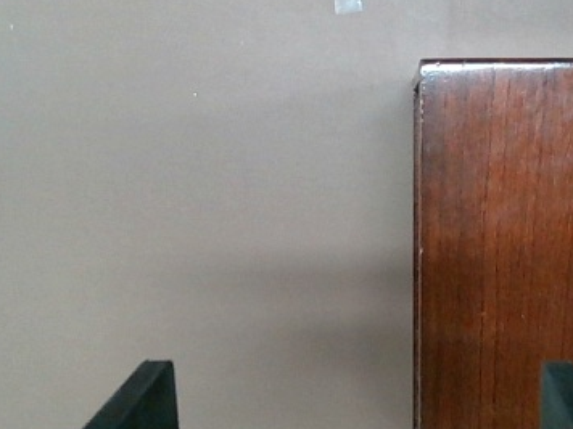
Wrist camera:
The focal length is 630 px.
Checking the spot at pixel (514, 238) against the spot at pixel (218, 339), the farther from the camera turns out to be the spot at pixel (218, 339).
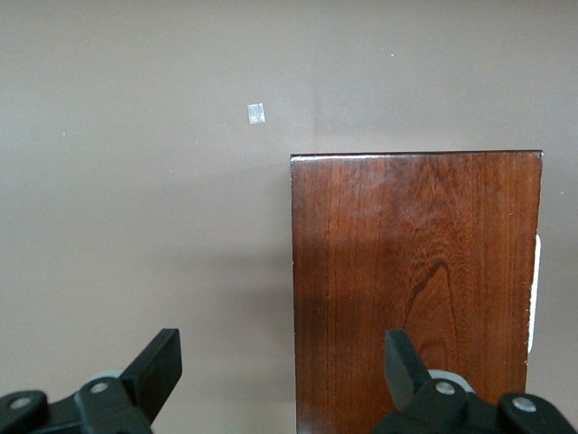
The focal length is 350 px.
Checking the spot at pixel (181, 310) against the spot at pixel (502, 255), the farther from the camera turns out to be the spot at pixel (181, 310).
